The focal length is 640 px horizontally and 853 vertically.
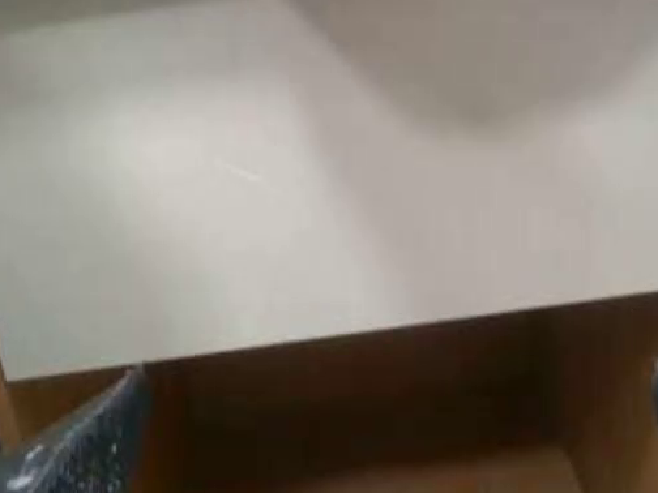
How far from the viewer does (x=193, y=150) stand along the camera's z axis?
312 mm

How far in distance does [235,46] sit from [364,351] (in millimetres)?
393

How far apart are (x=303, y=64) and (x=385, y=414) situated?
0.394 metres

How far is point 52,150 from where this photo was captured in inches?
12.27

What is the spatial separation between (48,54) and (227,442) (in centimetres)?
40.1

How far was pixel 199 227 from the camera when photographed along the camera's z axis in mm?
321

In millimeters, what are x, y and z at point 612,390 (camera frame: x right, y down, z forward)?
(210, 80, 455)

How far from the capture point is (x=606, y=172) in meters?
0.314

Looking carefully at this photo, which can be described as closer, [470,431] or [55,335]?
[55,335]

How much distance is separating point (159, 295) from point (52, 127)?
0.078 metres

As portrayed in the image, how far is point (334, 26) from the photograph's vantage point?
29.8 cm

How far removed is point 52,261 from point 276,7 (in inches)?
5.82

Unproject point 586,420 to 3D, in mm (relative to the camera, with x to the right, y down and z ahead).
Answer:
(212, 107, 505)

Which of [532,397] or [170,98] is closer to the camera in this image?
[170,98]

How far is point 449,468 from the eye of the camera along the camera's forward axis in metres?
0.570

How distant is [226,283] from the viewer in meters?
0.328

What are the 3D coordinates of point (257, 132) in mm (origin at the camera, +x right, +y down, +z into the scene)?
(-33, -40, 310)

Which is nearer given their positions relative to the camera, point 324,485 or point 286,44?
point 286,44

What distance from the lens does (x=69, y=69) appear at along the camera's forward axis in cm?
30.2

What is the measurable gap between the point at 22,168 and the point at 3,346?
76 millimetres

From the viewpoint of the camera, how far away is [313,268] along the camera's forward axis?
0.326 metres
